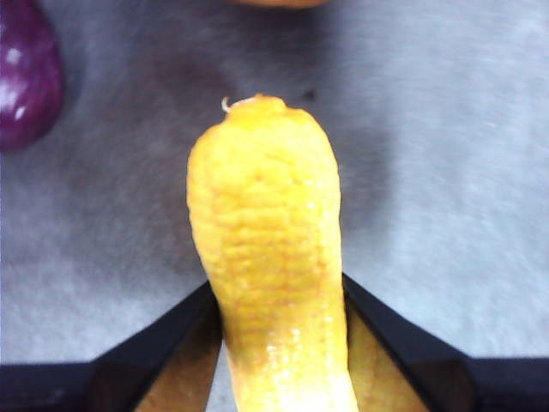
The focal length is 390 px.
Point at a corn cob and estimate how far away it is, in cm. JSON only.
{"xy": [265, 232], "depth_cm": 9.5}
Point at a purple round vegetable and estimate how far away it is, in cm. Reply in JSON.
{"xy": [26, 72], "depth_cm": 9.3}
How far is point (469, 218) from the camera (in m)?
0.168
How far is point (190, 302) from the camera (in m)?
0.101
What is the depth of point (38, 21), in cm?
9.4
